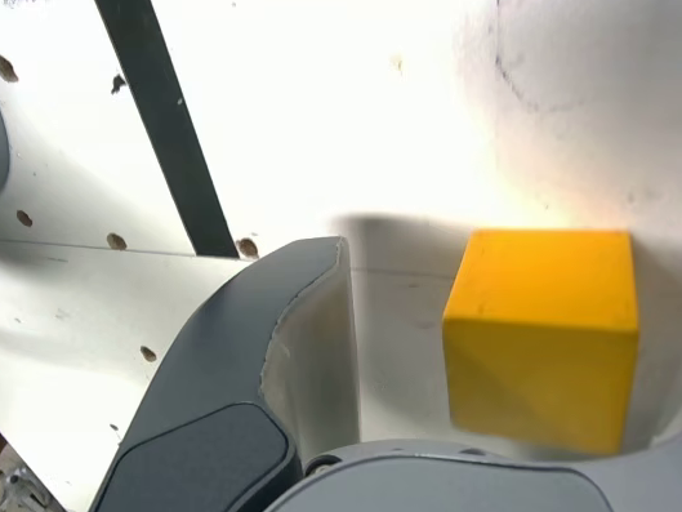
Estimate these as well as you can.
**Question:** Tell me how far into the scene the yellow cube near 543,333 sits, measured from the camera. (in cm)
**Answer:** 10.7

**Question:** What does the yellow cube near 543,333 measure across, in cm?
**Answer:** 3.9

